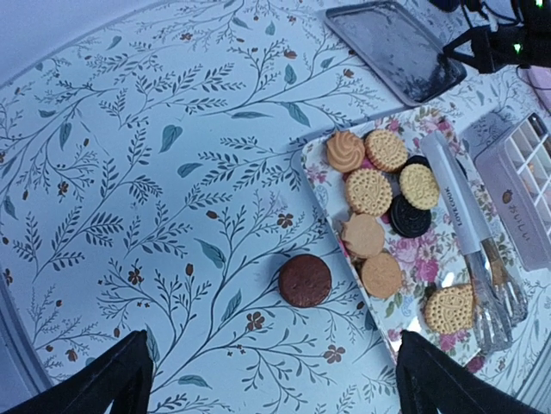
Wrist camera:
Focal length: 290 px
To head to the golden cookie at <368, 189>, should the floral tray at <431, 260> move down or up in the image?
up
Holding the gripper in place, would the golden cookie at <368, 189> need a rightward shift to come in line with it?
no
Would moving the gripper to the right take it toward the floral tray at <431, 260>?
yes
